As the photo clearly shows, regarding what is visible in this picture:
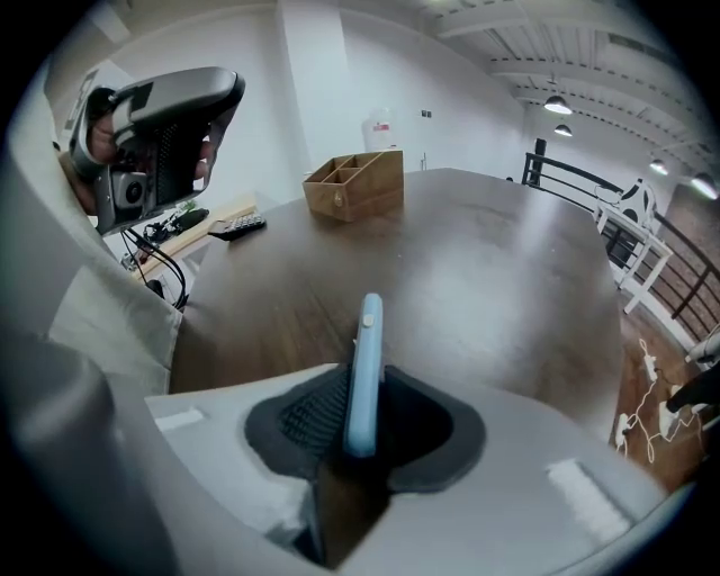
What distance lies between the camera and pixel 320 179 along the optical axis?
39.0cm

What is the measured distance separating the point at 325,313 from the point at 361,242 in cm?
12.8

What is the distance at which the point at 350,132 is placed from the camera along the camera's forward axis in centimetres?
128.0

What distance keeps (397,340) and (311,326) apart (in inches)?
2.98

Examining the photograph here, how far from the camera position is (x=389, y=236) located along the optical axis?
24.5 cm

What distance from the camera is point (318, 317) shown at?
5.96 inches

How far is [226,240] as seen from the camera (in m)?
0.340

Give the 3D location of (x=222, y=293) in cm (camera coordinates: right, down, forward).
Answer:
(-19.9, 1.3, 20.1)

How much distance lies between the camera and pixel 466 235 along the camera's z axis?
0.744ft

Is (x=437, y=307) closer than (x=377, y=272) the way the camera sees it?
Yes

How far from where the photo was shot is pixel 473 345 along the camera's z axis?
11.2 centimetres

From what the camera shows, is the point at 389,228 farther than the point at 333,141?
No

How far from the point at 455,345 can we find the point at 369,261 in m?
0.133

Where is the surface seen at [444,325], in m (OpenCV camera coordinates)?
(0.067, 0.034, 0.127)

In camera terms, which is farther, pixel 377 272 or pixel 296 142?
pixel 296 142

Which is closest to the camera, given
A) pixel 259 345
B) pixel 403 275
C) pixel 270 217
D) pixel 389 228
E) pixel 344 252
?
pixel 259 345

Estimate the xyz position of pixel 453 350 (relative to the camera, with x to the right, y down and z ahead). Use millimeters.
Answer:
(67, 49, 112)

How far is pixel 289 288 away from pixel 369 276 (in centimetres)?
9.3

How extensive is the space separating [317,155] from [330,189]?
1428mm

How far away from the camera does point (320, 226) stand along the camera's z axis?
1.004 feet

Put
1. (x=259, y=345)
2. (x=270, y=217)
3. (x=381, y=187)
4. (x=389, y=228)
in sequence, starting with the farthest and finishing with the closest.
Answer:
(x=270, y=217)
(x=381, y=187)
(x=389, y=228)
(x=259, y=345)

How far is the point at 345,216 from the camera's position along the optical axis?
29.3cm
